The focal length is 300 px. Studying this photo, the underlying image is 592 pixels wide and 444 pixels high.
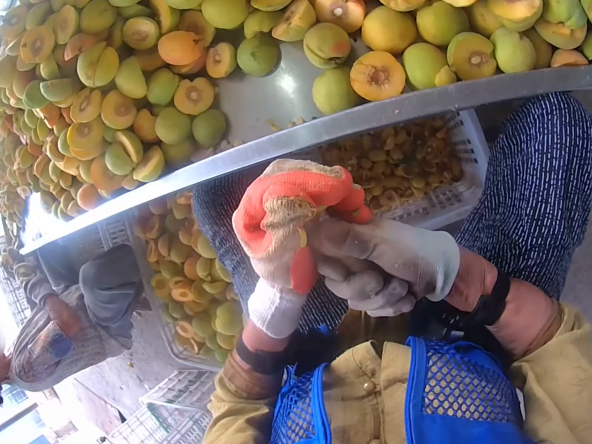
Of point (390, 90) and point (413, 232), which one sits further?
point (390, 90)

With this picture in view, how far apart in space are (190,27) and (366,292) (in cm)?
39.2

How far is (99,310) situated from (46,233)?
13.89 inches

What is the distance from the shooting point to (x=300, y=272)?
25.2 centimetres

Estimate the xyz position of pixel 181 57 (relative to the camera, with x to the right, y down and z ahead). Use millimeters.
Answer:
(-148, -214, 320)

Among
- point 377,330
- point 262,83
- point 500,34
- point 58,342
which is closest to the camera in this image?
point 500,34

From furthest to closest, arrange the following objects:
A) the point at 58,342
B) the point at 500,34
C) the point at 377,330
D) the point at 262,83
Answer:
the point at 58,342 > the point at 262,83 > the point at 377,330 > the point at 500,34

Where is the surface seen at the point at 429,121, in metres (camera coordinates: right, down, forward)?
(0.298, -0.221, 0.580)

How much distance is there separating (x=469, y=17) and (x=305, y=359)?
445 millimetres

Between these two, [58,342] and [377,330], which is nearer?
[377,330]

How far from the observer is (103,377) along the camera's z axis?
1.651 metres

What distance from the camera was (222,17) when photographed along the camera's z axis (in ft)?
0.949

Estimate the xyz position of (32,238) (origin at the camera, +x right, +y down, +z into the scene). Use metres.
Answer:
(-1.033, 0.073, 0.811)

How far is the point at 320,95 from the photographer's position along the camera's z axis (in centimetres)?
30.7

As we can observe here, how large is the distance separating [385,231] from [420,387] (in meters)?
0.125

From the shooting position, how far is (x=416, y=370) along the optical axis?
18.4 centimetres

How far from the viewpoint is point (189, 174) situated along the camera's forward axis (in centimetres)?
37.1

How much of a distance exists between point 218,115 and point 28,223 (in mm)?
1090

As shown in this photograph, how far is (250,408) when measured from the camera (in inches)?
11.63

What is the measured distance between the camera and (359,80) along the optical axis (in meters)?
0.283

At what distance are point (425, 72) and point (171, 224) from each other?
63.7cm

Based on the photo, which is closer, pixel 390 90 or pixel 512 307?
pixel 512 307

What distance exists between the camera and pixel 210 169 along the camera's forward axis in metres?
0.356
